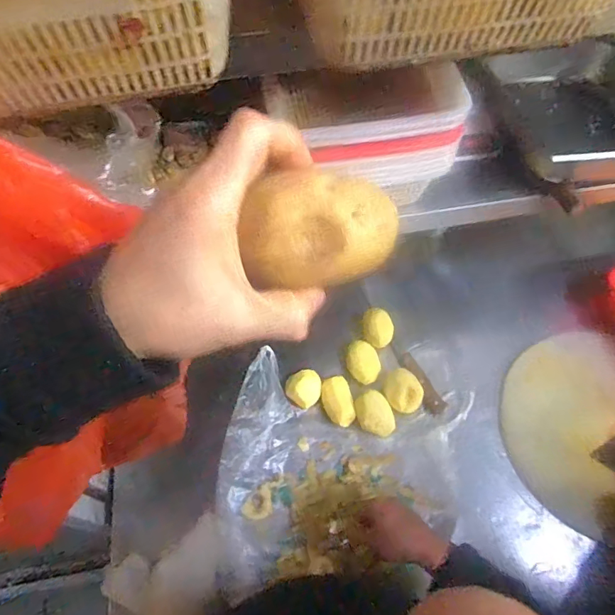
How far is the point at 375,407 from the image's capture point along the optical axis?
776 mm

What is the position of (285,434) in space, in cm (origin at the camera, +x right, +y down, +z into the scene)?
(-3.6, 21.3, 79.0)

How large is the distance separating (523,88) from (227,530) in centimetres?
87.4

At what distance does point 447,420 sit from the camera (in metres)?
0.811

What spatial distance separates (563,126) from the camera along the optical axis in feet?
2.667

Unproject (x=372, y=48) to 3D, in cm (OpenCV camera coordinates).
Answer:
(5.0, -20.0, 36.4)

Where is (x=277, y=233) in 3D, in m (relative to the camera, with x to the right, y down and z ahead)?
(-0.014, -0.035, 0.222)

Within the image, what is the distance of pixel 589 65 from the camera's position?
783 millimetres

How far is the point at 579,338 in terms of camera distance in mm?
908

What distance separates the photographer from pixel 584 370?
2.978ft

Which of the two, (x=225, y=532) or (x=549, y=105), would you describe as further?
(x=549, y=105)

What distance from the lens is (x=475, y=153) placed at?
786mm

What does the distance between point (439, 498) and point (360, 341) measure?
0.952ft

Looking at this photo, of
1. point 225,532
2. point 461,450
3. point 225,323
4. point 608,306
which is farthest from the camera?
point 608,306

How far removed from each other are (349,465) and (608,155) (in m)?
0.577

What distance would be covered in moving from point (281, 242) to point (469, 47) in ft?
0.927

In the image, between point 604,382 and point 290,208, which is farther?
point 604,382

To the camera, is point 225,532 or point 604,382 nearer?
point 225,532

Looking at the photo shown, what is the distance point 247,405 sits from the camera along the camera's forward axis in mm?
792

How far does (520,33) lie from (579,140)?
523 millimetres

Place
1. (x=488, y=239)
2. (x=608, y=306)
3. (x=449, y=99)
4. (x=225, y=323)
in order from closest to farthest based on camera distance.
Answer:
(x=225, y=323) → (x=449, y=99) → (x=608, y=306) → (x=488, y=239)

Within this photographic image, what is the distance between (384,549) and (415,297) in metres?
0.521

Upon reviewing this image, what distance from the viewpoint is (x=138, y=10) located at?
302 mm
